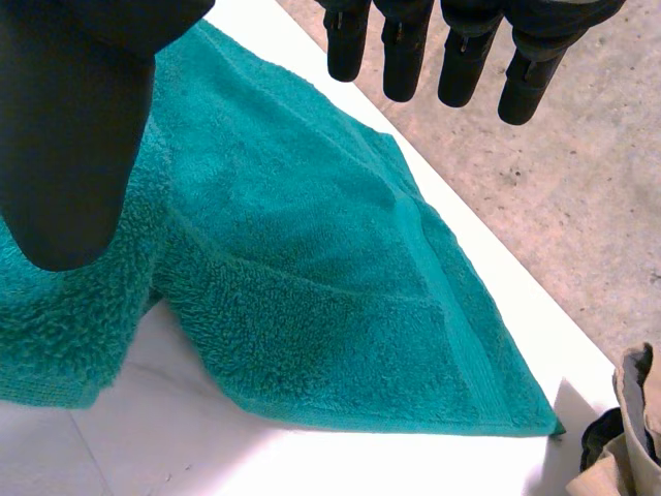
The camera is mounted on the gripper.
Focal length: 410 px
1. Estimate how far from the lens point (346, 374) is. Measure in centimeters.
20.5 cm
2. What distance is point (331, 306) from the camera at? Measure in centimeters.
22.0 cm
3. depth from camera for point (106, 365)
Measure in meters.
0.108 m
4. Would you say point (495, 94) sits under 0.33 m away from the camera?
no
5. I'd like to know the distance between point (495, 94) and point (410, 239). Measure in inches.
12.6 in
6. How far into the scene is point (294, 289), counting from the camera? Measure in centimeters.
20.3 cm
